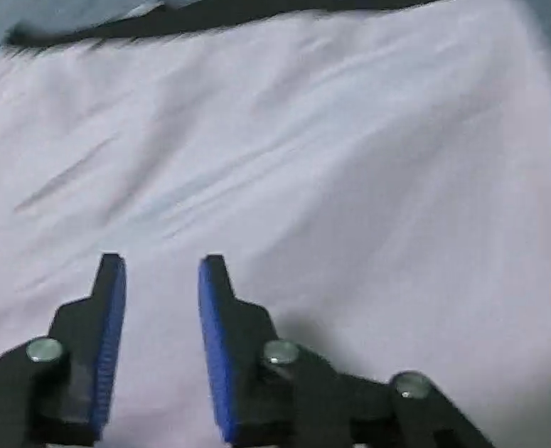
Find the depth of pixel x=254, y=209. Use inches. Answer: 8.4 in
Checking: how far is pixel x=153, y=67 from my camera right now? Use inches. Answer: 11.6 in
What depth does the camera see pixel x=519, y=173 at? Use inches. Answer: 7.2 in
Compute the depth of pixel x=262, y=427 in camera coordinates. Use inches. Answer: 2.8 in
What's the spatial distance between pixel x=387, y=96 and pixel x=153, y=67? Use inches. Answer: 6.8 in
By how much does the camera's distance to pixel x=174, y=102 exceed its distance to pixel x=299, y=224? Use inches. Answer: 2.8 in
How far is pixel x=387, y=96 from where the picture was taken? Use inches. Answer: 8.7 in
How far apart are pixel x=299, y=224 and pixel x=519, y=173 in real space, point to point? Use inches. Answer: 4.3 in
